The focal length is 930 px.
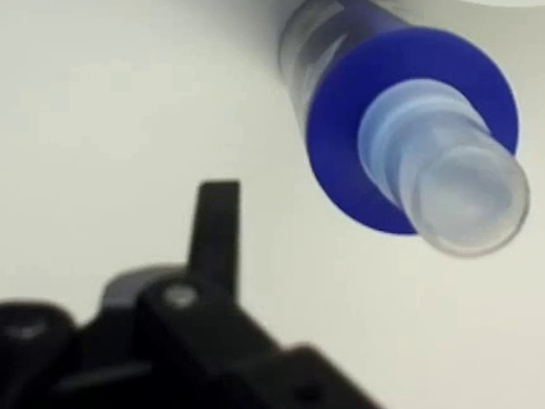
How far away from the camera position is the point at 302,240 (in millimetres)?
375

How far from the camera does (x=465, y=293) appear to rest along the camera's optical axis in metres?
0.386

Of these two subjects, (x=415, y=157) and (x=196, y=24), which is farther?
(x=196, y=24)

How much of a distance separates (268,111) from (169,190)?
0.050 m

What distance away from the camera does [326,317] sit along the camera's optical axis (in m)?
0.386

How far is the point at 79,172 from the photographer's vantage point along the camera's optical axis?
36.3 centimetres

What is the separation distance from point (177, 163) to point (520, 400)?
0.175 meters

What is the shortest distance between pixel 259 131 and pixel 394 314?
0.094 meters

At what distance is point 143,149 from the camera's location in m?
0.361

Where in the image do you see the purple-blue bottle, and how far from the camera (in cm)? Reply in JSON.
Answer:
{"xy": [341, 166], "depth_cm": 22.6}

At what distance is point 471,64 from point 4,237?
21.8 centimetres

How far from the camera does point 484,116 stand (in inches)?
8.77

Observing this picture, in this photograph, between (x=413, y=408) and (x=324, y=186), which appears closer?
(x=324, y=186)

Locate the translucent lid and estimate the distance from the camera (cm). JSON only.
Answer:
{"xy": [462, 191], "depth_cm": 18.2}

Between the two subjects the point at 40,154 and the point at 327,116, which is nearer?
the point at 327,116

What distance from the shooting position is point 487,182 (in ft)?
0.593

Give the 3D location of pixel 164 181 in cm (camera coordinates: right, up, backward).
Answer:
(-4.2, 0.9, -36.5)

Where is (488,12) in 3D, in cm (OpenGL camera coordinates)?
(8.2, 7.4, -35.2)

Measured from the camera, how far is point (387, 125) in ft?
0.678
